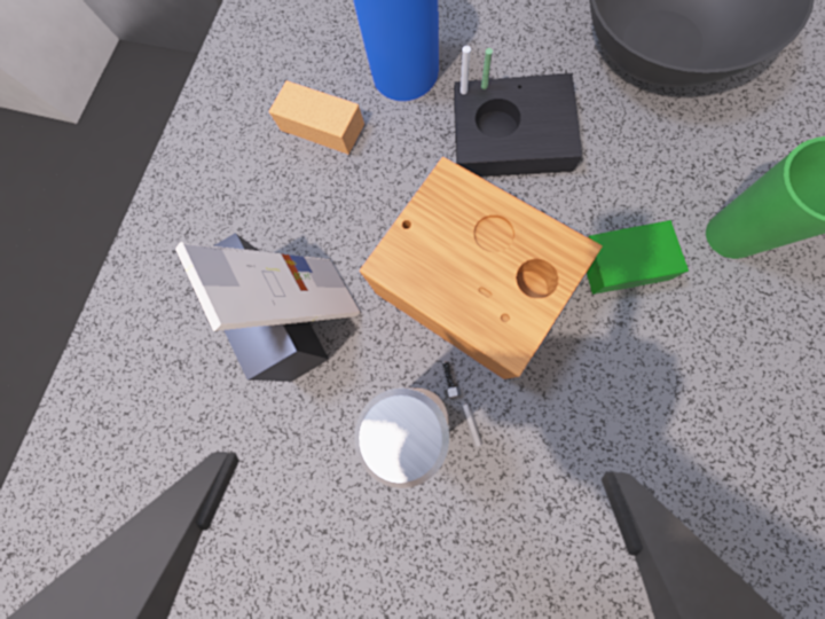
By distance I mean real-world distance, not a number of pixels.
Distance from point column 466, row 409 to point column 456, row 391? 2 centimeters.
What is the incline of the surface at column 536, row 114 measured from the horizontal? 0 deg.
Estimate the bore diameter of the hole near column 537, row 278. 3 centimeters.
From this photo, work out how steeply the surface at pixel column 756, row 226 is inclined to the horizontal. 84 deg.
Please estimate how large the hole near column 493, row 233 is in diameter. 3 centimeters.
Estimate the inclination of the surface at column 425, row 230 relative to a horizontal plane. 0 deg.
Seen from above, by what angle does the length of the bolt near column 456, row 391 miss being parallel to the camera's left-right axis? 78 deg.
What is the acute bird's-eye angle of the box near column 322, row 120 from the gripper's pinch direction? 21 deg.
